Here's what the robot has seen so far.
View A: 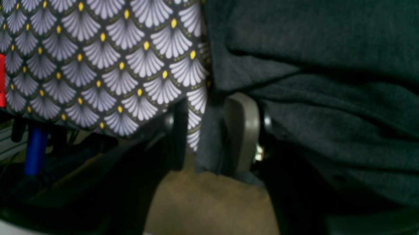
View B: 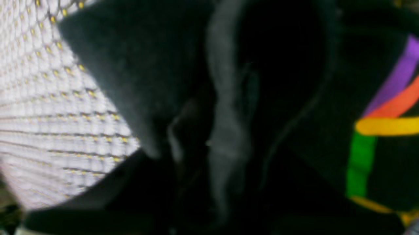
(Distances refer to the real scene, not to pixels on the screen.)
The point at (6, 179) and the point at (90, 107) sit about 529 mm from each other.
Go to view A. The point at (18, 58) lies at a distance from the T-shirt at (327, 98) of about 273 mm.
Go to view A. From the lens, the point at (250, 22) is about 127 mm away.
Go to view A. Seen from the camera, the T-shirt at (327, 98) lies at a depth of 130 mm.
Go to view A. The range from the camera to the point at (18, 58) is 164 mm.
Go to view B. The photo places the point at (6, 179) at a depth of 475 mm.
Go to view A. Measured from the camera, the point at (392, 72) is 112 mm away.
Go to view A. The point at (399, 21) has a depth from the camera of 111 mm.
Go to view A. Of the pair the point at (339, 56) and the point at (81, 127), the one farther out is the point at (81, 127).
